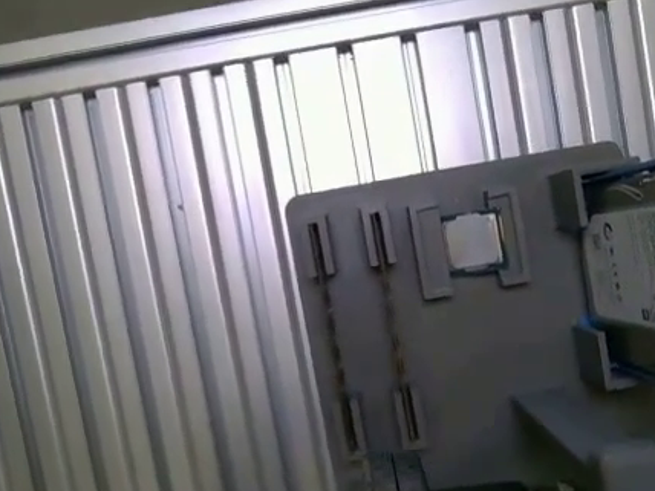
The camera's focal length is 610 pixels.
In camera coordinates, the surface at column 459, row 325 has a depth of 36.3 cm.
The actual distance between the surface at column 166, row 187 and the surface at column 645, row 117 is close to 29.7 cm.
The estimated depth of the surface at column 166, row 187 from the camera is 37.6 cm.
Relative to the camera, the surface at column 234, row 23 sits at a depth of 37.4 cm.
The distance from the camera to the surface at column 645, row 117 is 36.8 cm.
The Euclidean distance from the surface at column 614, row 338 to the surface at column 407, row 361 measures 11.8 cm.
